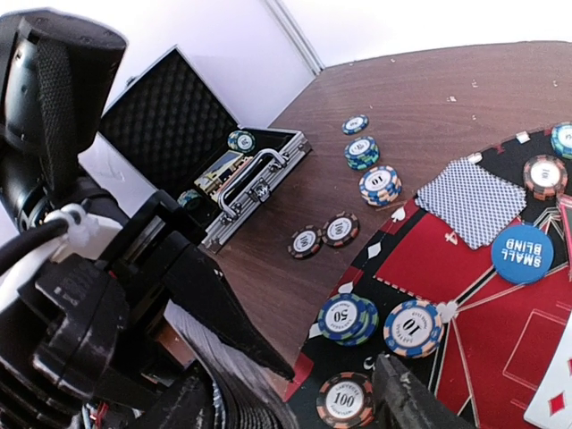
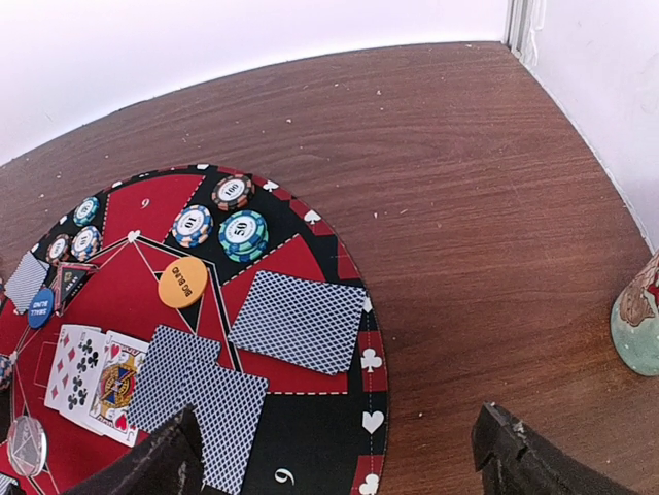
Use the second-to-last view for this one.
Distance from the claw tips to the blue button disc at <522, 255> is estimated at 18 cm.
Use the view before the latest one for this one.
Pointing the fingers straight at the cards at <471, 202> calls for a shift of 15 cm to the right and 0 cm up.
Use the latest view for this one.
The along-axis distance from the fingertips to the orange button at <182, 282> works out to 18 cm.
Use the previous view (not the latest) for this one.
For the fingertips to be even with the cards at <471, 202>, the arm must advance 15 cm.
